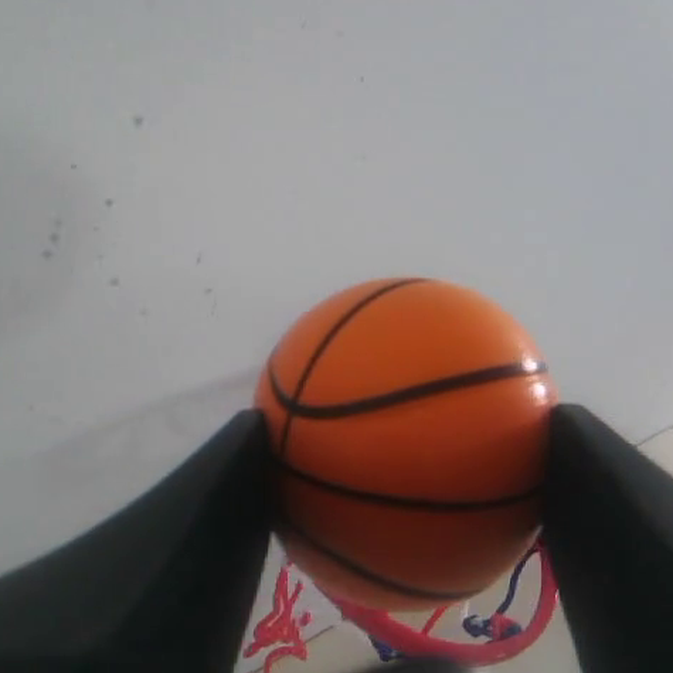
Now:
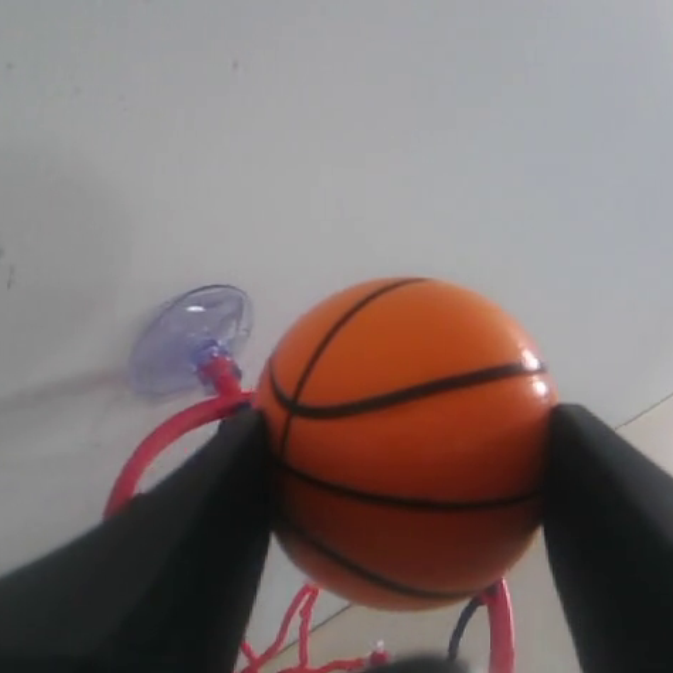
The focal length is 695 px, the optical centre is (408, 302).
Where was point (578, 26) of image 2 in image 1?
[619, 101]
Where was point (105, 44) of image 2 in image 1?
[284, 160]
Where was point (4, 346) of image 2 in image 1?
[202, 358]
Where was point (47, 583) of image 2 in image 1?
on the gripper
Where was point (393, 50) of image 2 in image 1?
[471, 138]
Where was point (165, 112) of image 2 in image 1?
[315, 198]
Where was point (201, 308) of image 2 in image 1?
hidden
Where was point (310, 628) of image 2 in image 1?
hidden
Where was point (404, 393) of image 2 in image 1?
moved
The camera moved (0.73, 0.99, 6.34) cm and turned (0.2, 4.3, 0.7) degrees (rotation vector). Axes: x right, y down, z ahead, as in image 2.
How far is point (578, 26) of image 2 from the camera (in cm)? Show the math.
Same point in image 1: (619, 101)
Lens distortion: small
Corrected for the turn = (619, 101) rotated by (-0.2, -4.3, -0.7) degrees = (561, 105)
Disparity in y = 105 - 26 = 79 px
Pixels from centre = 105 - 302 = -197 px
Depth = (focal length * move down - pixels from centre * move ahead) / disparity = (695 * 0.99 - (-197) * 6.34) / 79 = (688.05 - (-1248.98)) / 79 = 1937.03 / 79 = 24.5 cm
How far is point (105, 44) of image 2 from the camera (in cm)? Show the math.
Same point in image 1: (284, 160)
Lens distortion: small
Corrected for the turn = (284, 160) rotated by (-0.2, -4.3, -0.7) degrees = (228, 162)
Disparity in x = 228 - 105 = 123 px
Pixels from centre = 228 - 408 = -180 px
Depth = (focal length * move right - pixels from centre * move ahead) / disparity = (695 * 0.73 - (-180) * 6.34) / 123 = (507.35 - (-1141.2)) / 123 = 1648.55 / 123 = 13.4 cm
